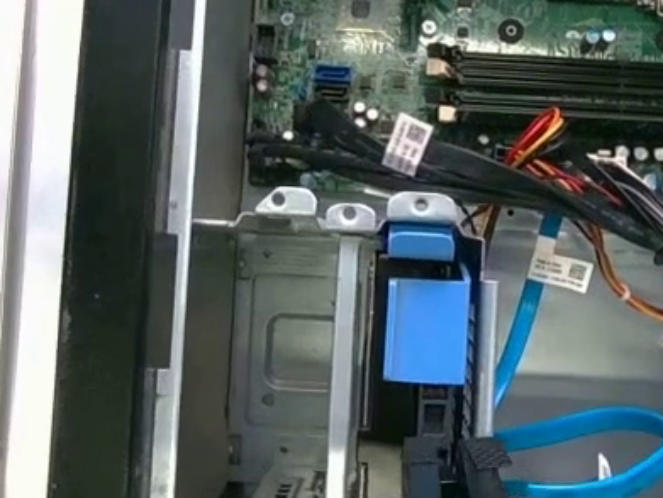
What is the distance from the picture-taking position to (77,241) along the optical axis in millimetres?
160

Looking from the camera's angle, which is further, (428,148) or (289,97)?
(289,97)

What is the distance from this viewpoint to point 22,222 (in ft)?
1.131

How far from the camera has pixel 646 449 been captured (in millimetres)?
315

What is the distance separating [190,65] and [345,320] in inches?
2.91

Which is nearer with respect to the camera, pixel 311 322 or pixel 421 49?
pixel 421 49

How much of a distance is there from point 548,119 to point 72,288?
0.170 metres

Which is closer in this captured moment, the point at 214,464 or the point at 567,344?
the point at 214,464

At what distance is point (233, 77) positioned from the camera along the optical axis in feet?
0.873

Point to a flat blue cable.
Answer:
(601, 422)

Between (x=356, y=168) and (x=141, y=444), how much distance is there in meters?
0.128

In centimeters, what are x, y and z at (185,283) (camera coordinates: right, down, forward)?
(-3.5, 0.8, 16.7)

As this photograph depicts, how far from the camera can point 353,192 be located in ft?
1.023

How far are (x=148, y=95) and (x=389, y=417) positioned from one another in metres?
0.099

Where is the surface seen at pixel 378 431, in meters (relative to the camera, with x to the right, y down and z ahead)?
(0.013, 0.047, 0.177)

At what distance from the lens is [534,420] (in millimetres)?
322

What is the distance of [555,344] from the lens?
1.046ft

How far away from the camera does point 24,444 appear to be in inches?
13.60
